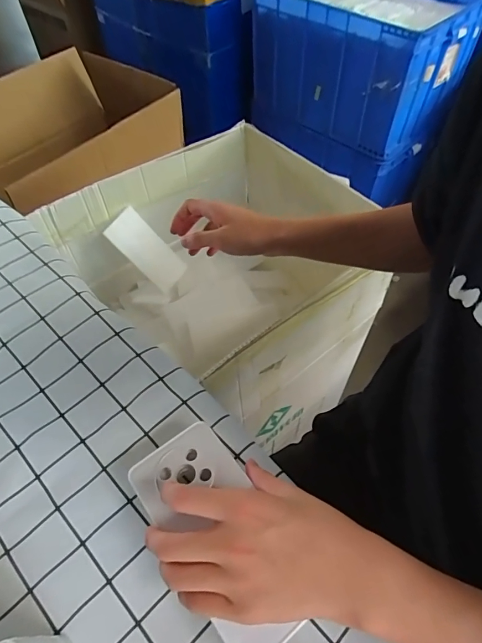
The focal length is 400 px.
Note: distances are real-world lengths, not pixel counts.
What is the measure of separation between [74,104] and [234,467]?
1242 mm

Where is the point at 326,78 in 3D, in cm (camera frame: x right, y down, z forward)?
(25.5, -71.5, 119.7)

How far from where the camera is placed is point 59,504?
356mm

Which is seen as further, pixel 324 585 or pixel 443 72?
pixel 443 72

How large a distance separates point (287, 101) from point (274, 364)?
106.3cm

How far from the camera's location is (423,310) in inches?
41.90

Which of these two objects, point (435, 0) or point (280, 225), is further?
point (435, 0)

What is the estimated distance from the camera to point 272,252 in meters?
0.47

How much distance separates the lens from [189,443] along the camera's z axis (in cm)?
34.5

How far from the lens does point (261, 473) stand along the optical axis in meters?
0.33

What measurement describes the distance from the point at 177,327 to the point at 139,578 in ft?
1.26

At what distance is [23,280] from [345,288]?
0.42 m

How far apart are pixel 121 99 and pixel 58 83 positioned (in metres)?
0.17

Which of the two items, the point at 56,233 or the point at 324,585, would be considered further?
the point at 56,233

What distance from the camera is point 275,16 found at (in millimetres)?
1189

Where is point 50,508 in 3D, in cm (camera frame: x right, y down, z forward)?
(-16.6, 16.4, 35.4)

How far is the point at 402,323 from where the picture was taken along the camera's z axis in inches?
42.37

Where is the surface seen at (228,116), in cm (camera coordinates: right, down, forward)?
(-4.2, -76.1, 152.6)

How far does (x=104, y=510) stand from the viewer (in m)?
0.35

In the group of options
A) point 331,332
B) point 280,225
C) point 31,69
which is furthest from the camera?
point 31,69

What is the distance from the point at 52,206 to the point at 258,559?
0.58 meters

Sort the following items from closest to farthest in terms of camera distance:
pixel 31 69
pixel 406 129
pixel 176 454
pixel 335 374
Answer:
pixel 176 454 → pixel 335 374 → pixel 31 69 → pixel 406 129

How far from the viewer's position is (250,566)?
25.1cm
